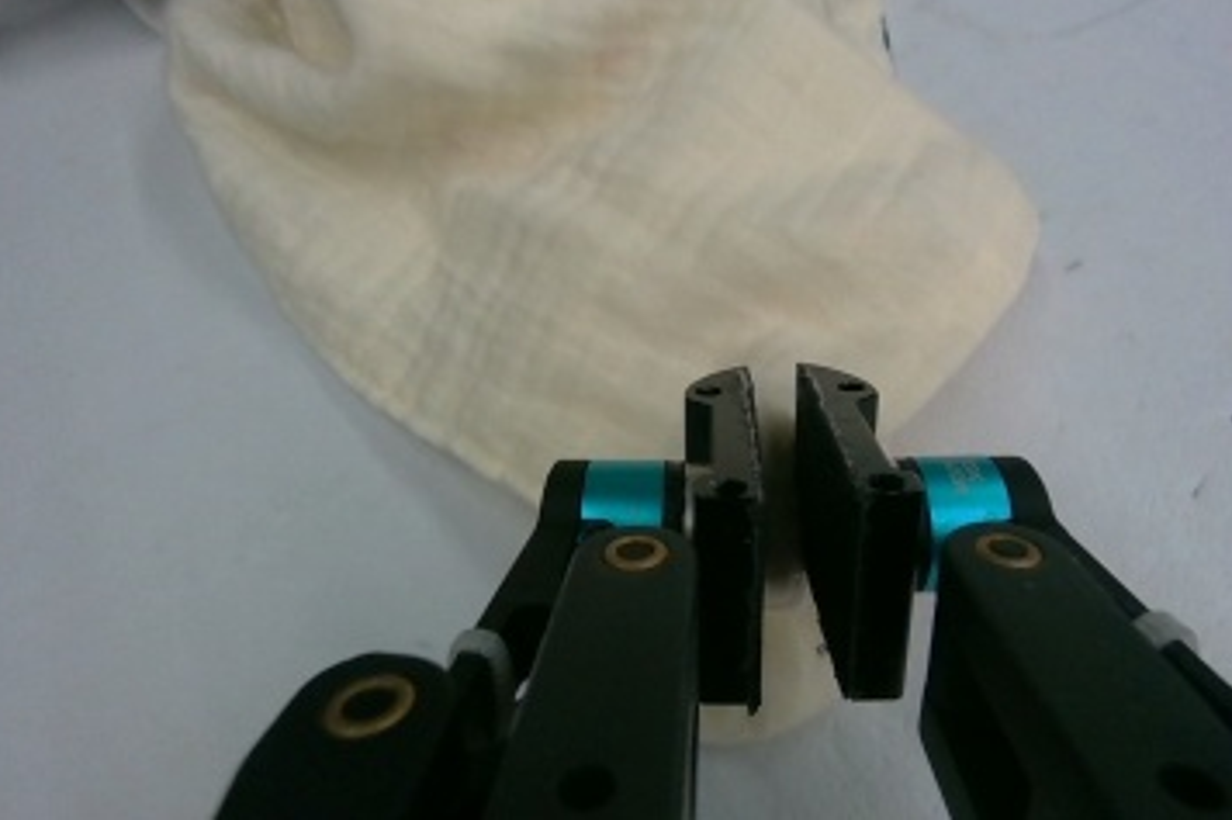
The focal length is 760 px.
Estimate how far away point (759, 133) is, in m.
0.16
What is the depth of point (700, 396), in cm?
9.6
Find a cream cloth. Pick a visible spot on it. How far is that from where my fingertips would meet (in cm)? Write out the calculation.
Where the fingertips would meet: pixel (754, 447), depth ~ 11.2 cm
Cream cloth: pixel (586, 195), depth ~ 16.0 cm
Forward = object depth - fingertip depth = 16.0 - 11.2 = 4.8 cm
Right of the fingertips ~ -3.2 cm
Down from the fingertips ~ -5.1 cm
Total distance = sqrt(forward**2 + right**2 + down**2) = sqrt(4.8**2 + (-3.2)**2 + (-5.1)**2) = 7.7 cm
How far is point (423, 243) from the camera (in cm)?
15.9
